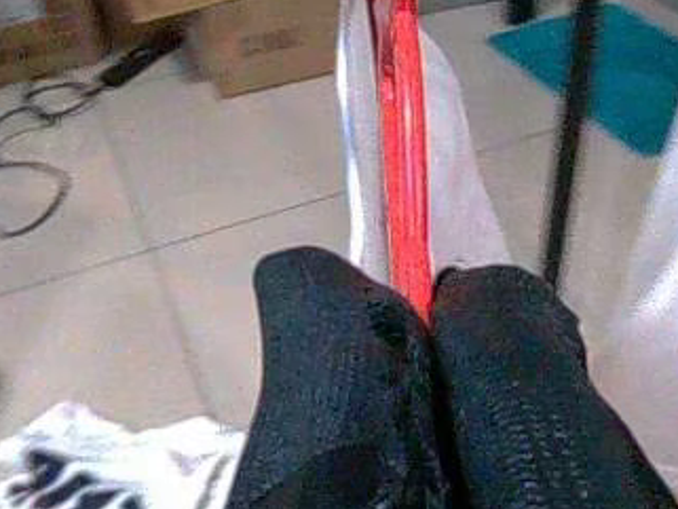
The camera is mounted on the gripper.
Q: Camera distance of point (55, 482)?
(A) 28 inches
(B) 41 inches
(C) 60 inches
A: (B) 41 inches
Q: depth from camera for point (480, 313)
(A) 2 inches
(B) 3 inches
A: (B) 3 inches
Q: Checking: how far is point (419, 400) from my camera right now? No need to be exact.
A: 3 inches
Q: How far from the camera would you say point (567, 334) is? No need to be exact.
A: 3 inches
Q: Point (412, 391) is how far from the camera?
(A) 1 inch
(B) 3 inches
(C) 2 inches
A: (B) 3 inches
